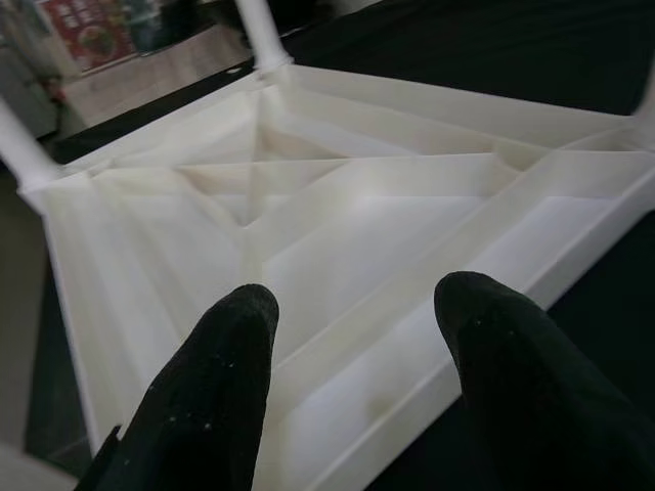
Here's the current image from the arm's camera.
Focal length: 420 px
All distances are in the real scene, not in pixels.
> How far is the point at [511, 237] away from the point at [159, 380]?
18.3 centimeters
> I need to know which is nearer the camera, the point at [147, 67] or the point at [511, 237].
The point at [511, 237]
> Which is closer to where the photo was taken from, the point at [100, 125] or the point at [569, 353]?
The point at [569, 353]
> Depth of the point at [262, 47] from the viewer?
51.8 centimeters
